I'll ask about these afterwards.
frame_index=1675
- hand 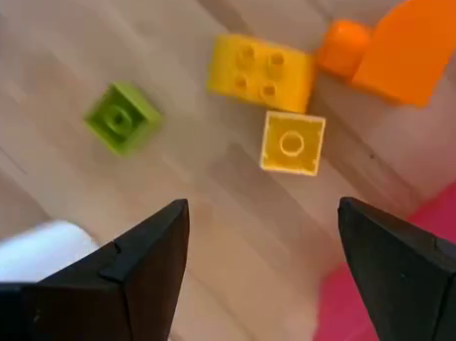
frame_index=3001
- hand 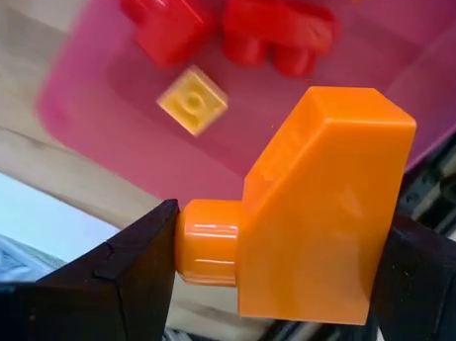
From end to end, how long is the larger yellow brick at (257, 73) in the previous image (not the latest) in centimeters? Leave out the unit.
5.9
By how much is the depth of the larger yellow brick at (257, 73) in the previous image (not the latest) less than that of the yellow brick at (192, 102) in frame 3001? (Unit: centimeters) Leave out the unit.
3.5
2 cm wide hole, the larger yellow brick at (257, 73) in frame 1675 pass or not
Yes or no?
No
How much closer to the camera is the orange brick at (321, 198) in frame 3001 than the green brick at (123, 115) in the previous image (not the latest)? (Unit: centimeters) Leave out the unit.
11.4
